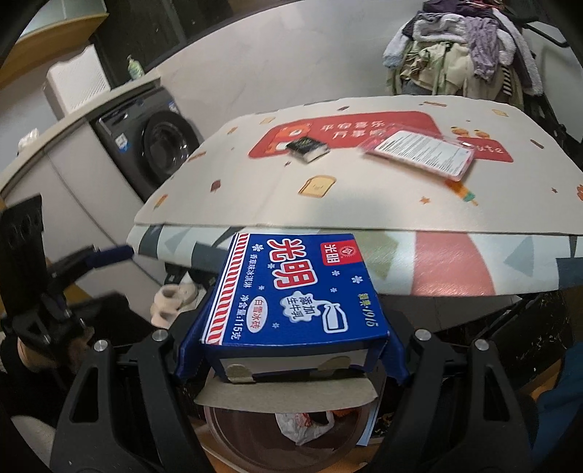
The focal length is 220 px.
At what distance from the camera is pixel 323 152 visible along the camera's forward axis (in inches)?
13.44

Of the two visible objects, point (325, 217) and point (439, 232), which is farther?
point (325, 217)

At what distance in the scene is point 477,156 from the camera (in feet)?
0.759

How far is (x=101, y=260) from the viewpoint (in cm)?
17.2

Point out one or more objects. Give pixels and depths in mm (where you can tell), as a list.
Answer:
- blue ice-cream carton [295, 291]: 103 mm
- washing machine [153, 146]
- box [308, 147]: 344 mm
- packet [422, 153]: 253 mm
- brown trash bin [233, 433]

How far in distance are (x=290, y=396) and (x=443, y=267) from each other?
0.166 metres

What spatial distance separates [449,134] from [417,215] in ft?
0.734

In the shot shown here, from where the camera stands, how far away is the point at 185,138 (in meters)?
1.149

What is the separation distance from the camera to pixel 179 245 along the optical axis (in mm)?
312

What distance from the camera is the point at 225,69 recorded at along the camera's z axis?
99.0 cm

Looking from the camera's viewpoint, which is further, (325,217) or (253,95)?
(253,95)

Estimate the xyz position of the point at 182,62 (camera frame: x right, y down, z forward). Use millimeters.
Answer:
(-650, -1019, 927)

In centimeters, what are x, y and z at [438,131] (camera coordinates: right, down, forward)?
(25.9, -18.1, 30.4)

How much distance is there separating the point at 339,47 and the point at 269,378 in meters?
1.343

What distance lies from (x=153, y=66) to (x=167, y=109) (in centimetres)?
43.3

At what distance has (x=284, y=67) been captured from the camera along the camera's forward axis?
38.78 inches

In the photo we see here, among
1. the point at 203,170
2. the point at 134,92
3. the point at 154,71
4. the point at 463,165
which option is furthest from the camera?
the point at 154,71

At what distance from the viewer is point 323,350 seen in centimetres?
7.9
